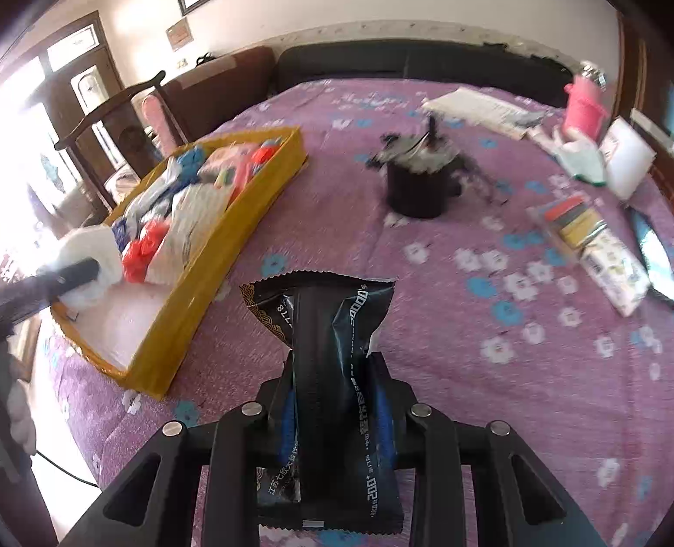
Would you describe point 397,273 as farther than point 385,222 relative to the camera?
No

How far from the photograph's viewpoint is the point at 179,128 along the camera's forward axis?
730 millimetres

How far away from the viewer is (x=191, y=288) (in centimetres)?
16.3

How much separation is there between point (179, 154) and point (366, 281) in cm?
40.1

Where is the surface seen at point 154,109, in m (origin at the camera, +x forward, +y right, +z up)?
(0.905, -0.900, 0.841)

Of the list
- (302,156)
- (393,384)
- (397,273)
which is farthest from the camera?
(302,156)

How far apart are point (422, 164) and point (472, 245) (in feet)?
0.242

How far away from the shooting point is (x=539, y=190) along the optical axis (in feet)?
0.738

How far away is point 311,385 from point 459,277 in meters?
0.133

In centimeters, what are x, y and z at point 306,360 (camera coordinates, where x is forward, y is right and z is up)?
(9.7, -1.1, -3.3)

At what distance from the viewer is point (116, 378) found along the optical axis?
0.110m

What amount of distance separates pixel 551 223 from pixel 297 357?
0.244m

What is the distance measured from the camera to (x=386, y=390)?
0.280ft

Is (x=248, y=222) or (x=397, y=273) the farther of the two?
(x=248, y=222)

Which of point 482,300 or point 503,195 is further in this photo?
point 503,195

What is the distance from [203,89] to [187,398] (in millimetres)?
1535

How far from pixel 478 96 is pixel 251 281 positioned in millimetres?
574

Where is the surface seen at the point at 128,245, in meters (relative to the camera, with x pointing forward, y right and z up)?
(0.200, -0.202, 0.030)

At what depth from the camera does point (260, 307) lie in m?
0.115

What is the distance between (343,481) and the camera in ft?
0.238

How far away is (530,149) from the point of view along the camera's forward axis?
28.0 centimetres

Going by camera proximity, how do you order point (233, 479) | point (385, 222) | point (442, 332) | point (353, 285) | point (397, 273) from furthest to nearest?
point (385, 222), point (397, 273), point (442, 332), point (353, 285), point (233, 479)

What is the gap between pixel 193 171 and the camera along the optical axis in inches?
11.82
